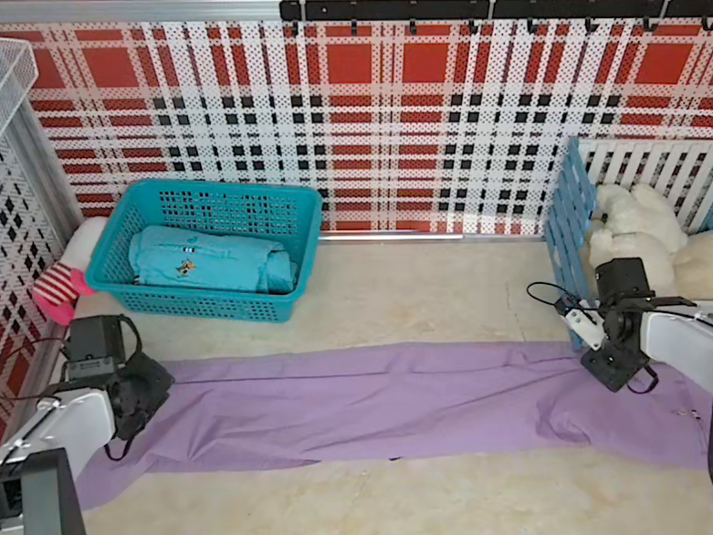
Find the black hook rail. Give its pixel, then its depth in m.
(653, 8), 0.906 m
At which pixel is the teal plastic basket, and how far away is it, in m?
(169, 249), 1.100 m
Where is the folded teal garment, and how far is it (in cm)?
(169, 254), 109.8 cm
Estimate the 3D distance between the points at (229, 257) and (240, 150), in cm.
19.7
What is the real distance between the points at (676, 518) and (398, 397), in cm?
41.6
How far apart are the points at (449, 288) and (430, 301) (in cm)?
4.4
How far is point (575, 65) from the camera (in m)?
1.017
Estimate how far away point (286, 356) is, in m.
1.085
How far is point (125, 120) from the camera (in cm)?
109.5
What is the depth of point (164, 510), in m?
0.917
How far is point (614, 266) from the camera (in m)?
0.859
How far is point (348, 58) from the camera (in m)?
1.009
